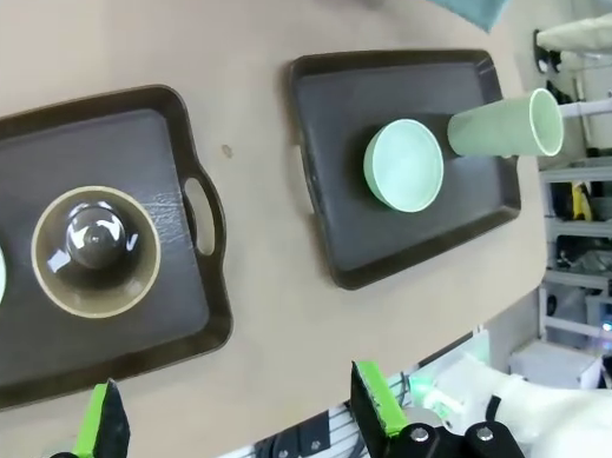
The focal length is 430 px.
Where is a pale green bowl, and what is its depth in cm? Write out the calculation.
Pixel: (403, 161)
Opposite edges: (403, 119), (403, 211)
Size in pixels = 211 - 119 = 92 px
Actual size ~ 11.4 cm
Distance = focal length * actual size / size in pixels = 430 * 11.4 / 92 = 53.3 cm
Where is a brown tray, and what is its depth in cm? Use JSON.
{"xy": [125, 140], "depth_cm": 42.2}
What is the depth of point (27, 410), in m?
0.390
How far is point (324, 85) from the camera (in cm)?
51.2
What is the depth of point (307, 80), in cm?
50.2
